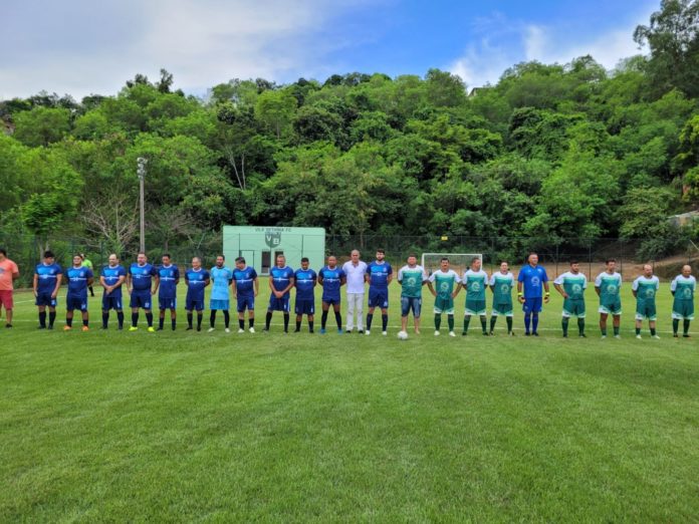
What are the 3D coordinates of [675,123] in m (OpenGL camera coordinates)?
(33.22, 14.07, -48.22)

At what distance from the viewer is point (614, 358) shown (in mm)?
8023

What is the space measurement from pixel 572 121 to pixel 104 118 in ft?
166

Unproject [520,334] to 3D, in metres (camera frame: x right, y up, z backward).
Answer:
(3.90, -1.66, -10.77)

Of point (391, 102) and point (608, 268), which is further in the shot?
point (391, 102)

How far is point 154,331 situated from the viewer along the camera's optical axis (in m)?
10.4

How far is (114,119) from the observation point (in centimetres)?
5162

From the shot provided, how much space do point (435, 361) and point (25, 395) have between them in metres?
5.64

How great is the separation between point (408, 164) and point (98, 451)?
44.7 m

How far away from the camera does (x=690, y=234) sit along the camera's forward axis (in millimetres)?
35094

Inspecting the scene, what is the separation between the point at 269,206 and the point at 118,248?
50.7 ft

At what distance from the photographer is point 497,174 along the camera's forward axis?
43.9 m

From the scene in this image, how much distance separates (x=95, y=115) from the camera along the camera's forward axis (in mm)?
49156

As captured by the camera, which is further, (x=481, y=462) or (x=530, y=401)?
(x=530, y=401)

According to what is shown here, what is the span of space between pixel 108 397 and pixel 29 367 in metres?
2.35

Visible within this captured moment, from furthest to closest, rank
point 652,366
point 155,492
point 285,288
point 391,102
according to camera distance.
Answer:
point 391,102
point 285,288
point 652,366
point 155,492

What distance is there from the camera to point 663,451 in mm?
4180

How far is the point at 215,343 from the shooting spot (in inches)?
357

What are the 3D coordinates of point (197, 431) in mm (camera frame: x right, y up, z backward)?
(-1451, -1614, -4512)

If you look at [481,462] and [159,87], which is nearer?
[481,462]

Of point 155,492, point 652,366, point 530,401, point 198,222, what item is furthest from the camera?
point 198,222

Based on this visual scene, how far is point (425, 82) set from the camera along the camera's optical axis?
7019 cm

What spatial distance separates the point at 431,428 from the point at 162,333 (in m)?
7.35
